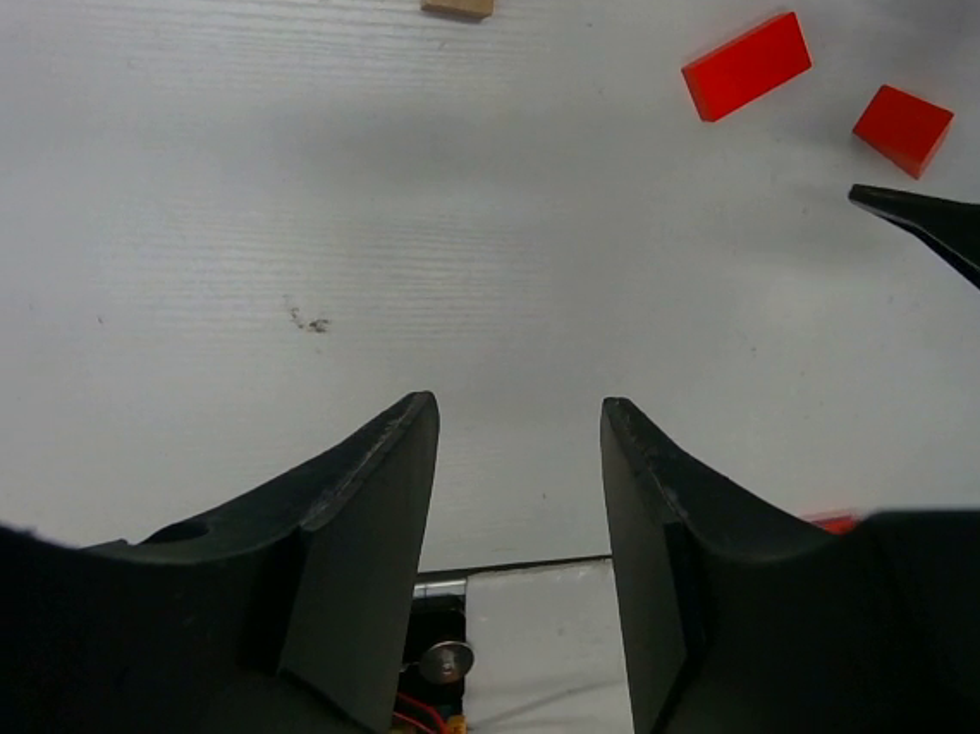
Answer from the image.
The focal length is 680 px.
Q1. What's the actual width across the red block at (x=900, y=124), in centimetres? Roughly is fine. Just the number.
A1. 4

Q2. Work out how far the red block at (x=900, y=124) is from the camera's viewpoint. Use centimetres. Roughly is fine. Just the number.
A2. 31

